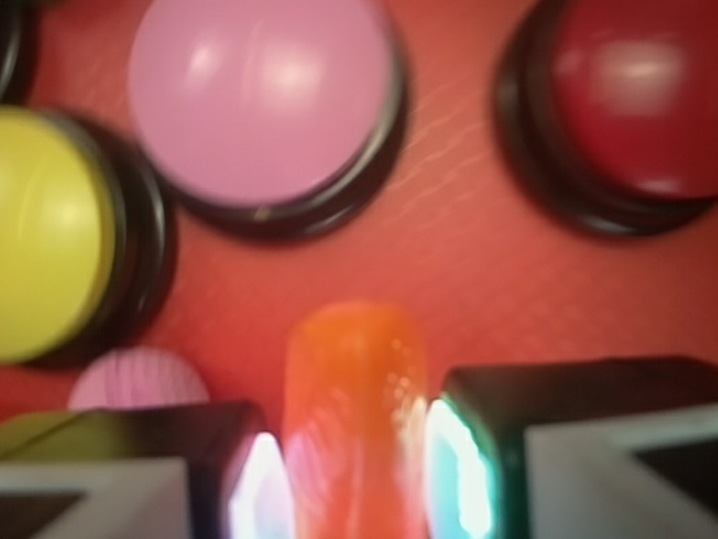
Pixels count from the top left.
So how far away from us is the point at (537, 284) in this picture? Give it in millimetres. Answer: ~139 millimetres
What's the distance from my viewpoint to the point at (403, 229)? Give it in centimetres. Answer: ~14.1 centimetres
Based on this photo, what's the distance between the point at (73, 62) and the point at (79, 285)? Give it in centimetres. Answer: ~8.2 centimetres
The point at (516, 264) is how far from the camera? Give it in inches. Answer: ~5.5 inches
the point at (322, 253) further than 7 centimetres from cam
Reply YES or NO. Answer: YES
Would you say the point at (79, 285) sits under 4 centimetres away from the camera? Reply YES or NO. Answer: NO
